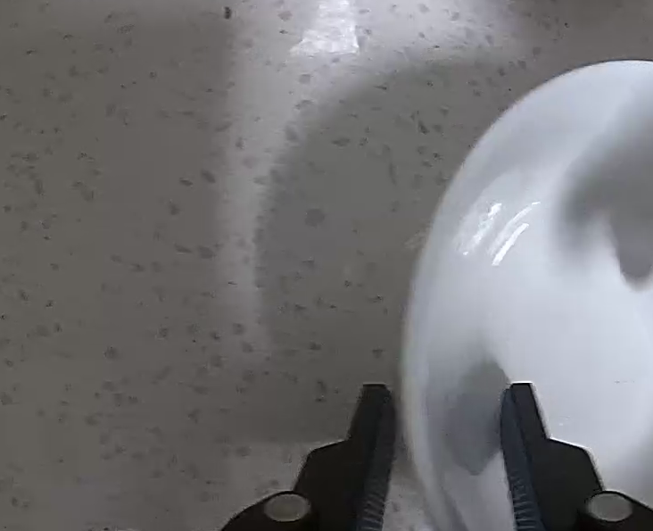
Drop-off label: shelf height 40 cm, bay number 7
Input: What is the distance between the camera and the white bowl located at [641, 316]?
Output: Measured from the camera, the white bowl located at [641, 316] is 13.9 cm away.
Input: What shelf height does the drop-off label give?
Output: 40 cm
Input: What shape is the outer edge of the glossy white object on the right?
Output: Its visible edge is a smooth, rounded curve.
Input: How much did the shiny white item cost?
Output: I can't tell its price from the photo.
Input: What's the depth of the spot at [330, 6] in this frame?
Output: The camera sees the spot at [330, 6] at a depth of 16.3 cm.
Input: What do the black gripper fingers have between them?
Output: The rim of a white dish
